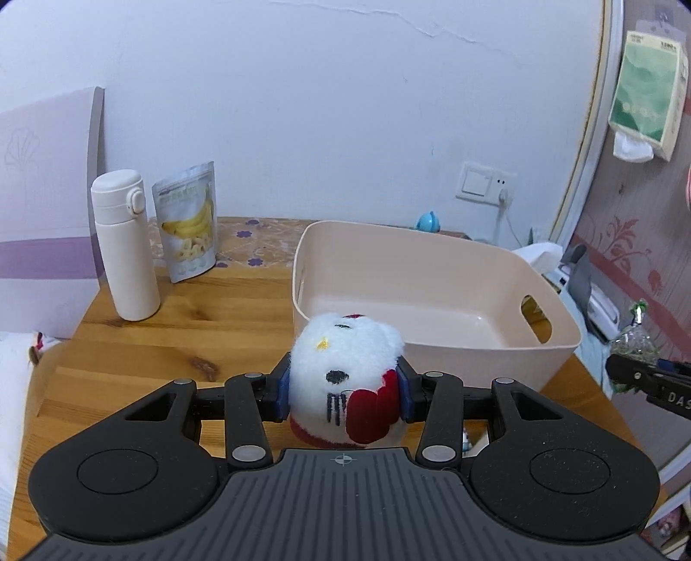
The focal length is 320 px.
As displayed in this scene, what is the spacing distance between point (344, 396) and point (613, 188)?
0.94 m

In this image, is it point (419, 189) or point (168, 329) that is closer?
point (168, 329)

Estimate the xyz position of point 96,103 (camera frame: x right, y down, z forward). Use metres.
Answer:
(-0.469, -0.340, 0.403)

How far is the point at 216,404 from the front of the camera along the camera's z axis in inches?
3.61

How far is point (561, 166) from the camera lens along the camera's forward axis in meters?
0.72

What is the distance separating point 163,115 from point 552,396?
793 millimetres

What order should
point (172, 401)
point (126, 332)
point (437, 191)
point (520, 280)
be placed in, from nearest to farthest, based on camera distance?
point (172, 401)
point (126, 332)
point (520, 280)
point (437, 191)

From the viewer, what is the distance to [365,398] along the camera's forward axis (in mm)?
115

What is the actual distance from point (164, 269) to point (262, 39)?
442mm

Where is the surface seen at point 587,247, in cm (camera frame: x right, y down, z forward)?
(70.2, -10.1, 72.9)

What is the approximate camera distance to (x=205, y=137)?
53.6 centimetres

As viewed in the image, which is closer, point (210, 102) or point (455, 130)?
point (210, 102)

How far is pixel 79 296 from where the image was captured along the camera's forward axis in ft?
1.72

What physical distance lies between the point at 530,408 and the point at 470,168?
71.8 cm

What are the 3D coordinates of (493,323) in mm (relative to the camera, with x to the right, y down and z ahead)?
(221, 59, 439)

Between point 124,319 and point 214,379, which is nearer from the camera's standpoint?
point 214,379

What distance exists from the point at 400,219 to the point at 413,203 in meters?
0.05

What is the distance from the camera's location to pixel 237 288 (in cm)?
44.0

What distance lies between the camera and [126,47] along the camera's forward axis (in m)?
0.38

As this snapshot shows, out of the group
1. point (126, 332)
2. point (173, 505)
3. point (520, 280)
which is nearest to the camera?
point (173, 505)

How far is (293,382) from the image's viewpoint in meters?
0.12

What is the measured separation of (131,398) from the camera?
26.0 cm

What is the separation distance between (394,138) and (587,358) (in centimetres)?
62.0
